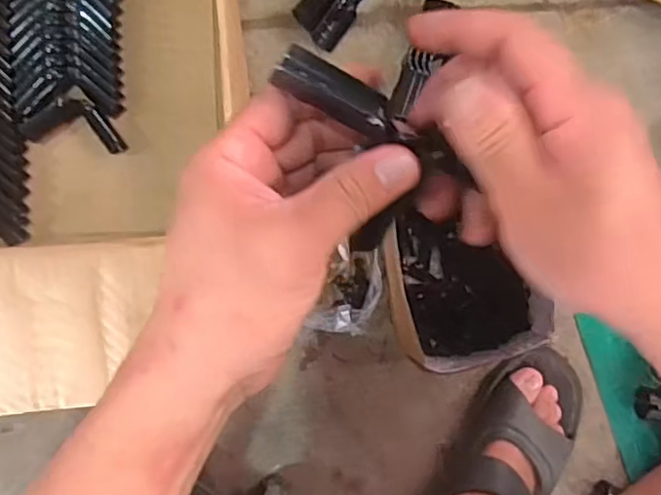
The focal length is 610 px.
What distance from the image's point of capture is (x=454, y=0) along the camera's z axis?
0.656 meters

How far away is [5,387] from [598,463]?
1.875ft

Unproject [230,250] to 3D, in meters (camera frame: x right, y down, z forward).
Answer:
(-0.037, 0.001, 0.233)

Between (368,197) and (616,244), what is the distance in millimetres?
98

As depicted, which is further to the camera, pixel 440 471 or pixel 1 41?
pixel 440 471

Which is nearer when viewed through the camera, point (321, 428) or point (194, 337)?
point (194, 337)

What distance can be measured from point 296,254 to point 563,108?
0.381ft

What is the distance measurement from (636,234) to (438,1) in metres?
0.483

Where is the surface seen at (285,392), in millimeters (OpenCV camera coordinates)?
(-45, 145, 636)

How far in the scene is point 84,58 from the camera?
59.0 cm

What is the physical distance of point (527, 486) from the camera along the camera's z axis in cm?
60.5

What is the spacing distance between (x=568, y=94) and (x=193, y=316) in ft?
0.541

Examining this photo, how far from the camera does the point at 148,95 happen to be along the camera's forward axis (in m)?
0.627

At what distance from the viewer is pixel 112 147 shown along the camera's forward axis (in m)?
0.596

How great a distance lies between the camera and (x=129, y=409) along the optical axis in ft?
0.756

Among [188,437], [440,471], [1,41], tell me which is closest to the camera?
[188,437]

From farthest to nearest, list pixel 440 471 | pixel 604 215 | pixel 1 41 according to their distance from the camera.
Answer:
1. pixel 440 471
2. pixel 1 41
3. pixel 604 215

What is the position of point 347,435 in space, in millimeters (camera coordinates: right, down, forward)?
(19, 191, 644)

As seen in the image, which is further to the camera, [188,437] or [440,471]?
[440,471]

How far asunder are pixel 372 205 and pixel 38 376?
13.91 inches

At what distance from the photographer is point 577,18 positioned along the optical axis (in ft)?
2.179

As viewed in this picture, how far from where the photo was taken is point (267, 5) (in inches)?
25.16

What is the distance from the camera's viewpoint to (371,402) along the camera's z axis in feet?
2.109
